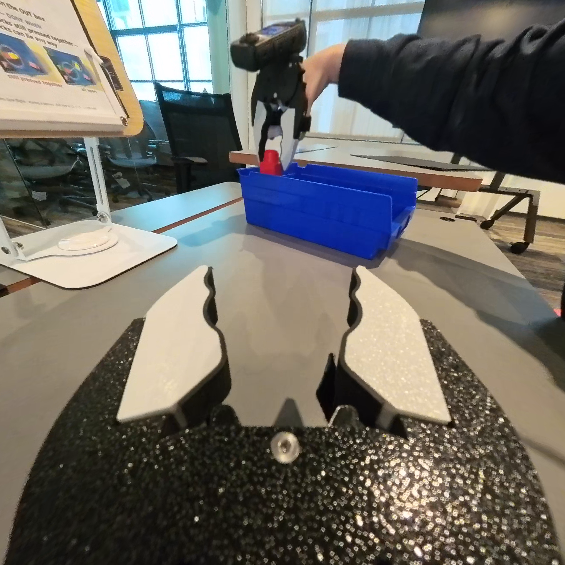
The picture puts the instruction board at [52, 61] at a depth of 11.1 inches.
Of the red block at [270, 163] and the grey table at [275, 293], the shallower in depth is the grey table.
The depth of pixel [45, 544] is 1.6 inches.
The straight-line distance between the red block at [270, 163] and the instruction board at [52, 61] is 11.5 inches.
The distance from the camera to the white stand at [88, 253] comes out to 13.2 inches.
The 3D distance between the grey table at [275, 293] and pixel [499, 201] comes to 161.3 inches.
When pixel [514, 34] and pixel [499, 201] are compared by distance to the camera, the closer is pixel [514, 34].
